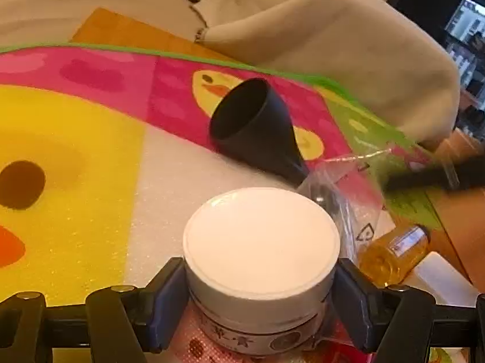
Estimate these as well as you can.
Planning a pinch grasp: is the white-lidded jar at [261, 272] narrower than the 2.2 inches finger gap? Answer yes or no.

yes

what depth is the white-lidded jar at [261, 272] at
(in inches)

approximately 4.9 inches

